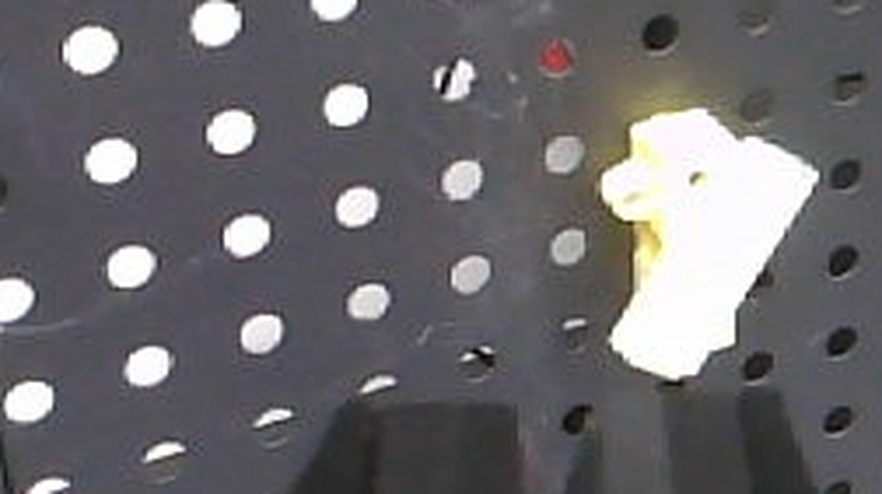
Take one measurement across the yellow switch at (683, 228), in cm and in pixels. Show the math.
Actual size ≈ 3.6 cm
Edges: (619, 352), (733, 134)
Size in the image = √((733 - 619)² + (352 - 134)²) = 246 px
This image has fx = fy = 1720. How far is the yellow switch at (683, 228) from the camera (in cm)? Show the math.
Distance = focal length · actual size / size in the image = 1720 · 3.6 / 246 = 25.2 cm
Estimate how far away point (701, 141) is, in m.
0.252
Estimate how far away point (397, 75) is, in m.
0.237
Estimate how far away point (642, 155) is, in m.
0.254
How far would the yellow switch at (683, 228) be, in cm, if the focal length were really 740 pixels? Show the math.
Distance = focal length · actual size / size in the image = 740 · 3.6 / 246 = 10.8 cm
